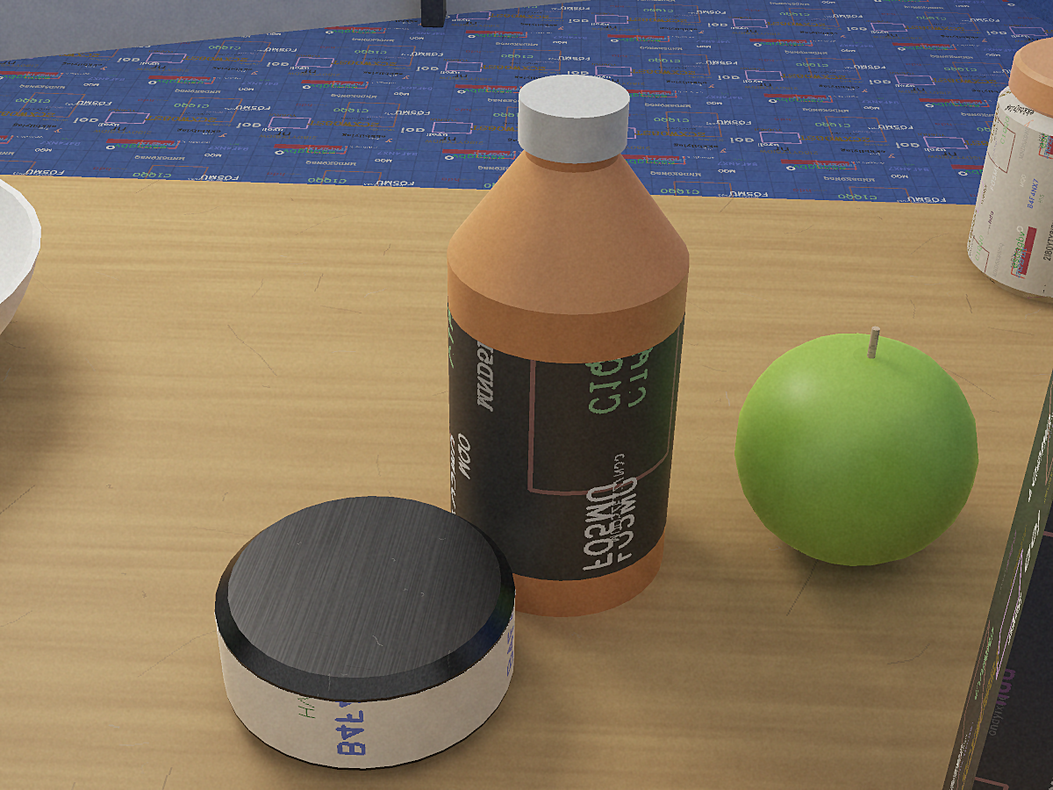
Tell me if the spot at [296, 632] is nearer to the camera than 220 mm. (yes/no) no
From this vantage point, how far off is the bottle at pixel [567, 356]? Answer in millimetres. approx. 398 mm
Calculate the distance from the can at pixel [366, 632] to the bottle at pixel [567, 356]. Answer in millimetres. approx. 93 mm
From this vantage point, how far off is the can at pixel [366, 632]? Answer in millimetres. approx. 395 mm
I want to know how far the spot at [394, 757] is from the camera. Answer in millimetres. approx. 394 mm
